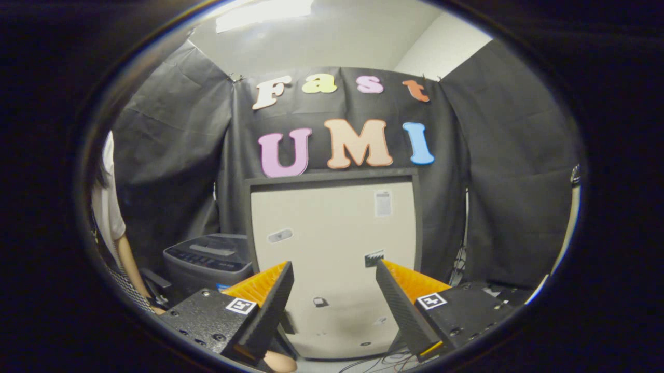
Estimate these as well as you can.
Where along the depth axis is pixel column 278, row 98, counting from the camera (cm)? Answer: About 86.4 centimetres from the camera.
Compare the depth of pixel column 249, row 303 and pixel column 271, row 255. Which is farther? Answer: Pixel column 271, row 255 is more distant.
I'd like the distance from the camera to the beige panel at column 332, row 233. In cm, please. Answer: It's about 32.8 centimetres away.
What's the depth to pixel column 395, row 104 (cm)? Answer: I'd say 88.0 centimetres.
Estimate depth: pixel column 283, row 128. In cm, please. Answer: I'd estimate 83.8 centimetres.
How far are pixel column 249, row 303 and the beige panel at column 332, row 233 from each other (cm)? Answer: That's roughly 26.8 centimetres.
